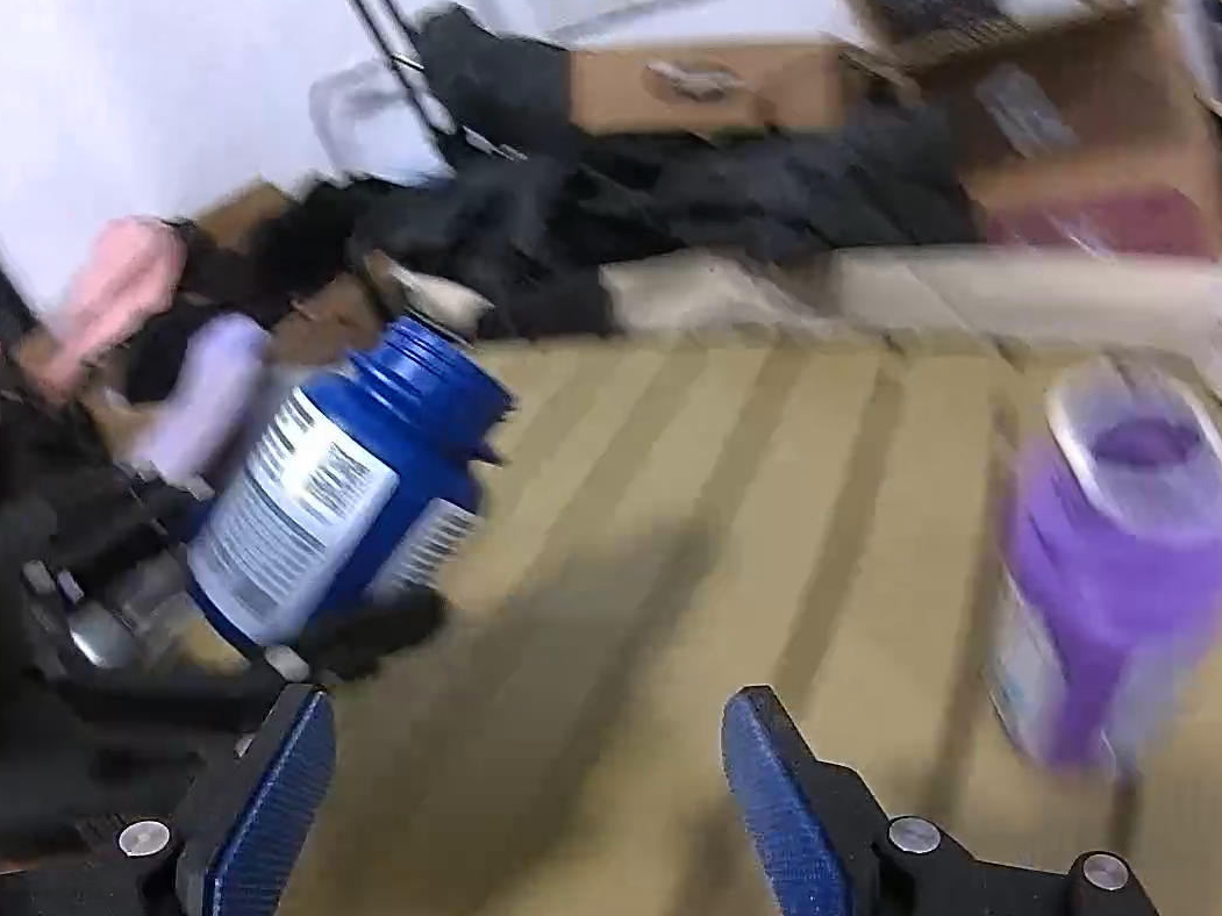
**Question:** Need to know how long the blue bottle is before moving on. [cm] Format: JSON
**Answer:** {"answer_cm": 9}

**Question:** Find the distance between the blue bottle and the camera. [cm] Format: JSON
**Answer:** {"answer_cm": 17}

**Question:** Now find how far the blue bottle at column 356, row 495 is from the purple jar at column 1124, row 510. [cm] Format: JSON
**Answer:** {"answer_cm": 17}

